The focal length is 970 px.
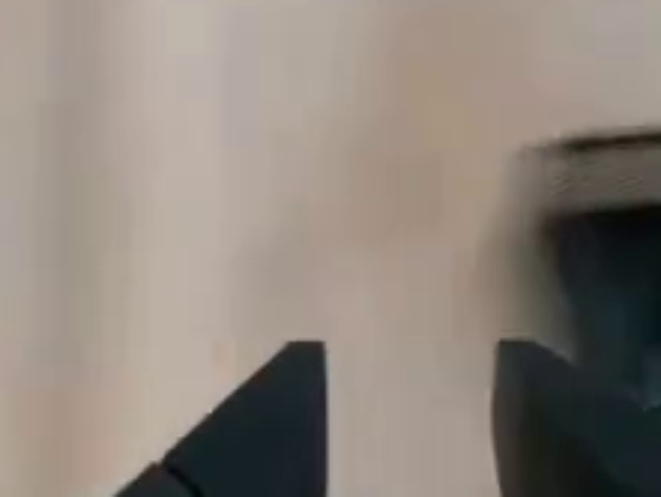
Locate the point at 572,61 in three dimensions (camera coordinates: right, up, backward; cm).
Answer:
(7.6, 5.9, -30.4)

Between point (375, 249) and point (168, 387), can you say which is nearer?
point (168, 387)

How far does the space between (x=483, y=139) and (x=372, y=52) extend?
0.048m

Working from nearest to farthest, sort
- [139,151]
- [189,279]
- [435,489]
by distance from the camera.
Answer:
[435,489] < [189,279] < [139,151]

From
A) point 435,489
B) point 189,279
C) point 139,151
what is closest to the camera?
point 435,489

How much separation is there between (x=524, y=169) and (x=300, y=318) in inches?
3.17

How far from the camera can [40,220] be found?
269mm

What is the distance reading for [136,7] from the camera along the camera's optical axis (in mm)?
315

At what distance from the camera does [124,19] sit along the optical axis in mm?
313

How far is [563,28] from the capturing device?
12.28 inches

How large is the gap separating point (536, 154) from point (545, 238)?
0.032 meters

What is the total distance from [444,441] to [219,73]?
135mm

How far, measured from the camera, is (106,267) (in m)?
0.260

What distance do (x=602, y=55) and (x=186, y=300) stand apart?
0.153 metres

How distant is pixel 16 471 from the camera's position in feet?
0.753

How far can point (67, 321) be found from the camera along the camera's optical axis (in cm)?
25.1

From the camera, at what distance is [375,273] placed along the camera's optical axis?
10.24 inches

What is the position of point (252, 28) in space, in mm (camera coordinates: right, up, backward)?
(-25, 71, -311)

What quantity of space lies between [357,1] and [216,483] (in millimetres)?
267

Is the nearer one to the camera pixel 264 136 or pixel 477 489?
pixel 477 489

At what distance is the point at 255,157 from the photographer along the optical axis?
0.282 metres

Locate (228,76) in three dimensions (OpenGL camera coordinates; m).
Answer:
(-0.032, 0.053, -0.299)

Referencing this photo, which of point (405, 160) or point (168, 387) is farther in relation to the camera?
point (405, 160)
